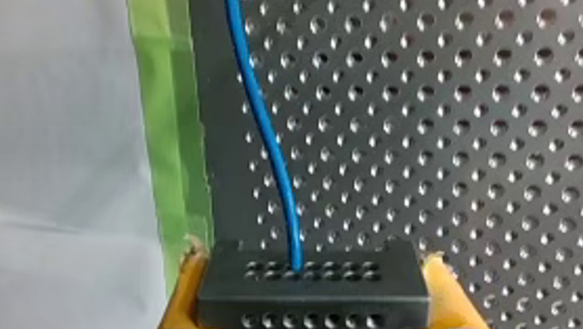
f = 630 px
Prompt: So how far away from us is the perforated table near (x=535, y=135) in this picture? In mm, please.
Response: 350 mm

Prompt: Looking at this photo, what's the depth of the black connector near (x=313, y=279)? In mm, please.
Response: 113 mm

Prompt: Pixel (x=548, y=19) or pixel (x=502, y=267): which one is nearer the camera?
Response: Pixel (x=548, y=19)

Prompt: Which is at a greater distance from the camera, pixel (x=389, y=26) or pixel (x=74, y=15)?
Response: Pixel (x=74, y=15)

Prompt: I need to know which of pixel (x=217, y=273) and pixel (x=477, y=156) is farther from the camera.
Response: Pixel (x=477, y=156)

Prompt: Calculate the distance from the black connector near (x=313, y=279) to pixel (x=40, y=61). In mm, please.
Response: 380 mm

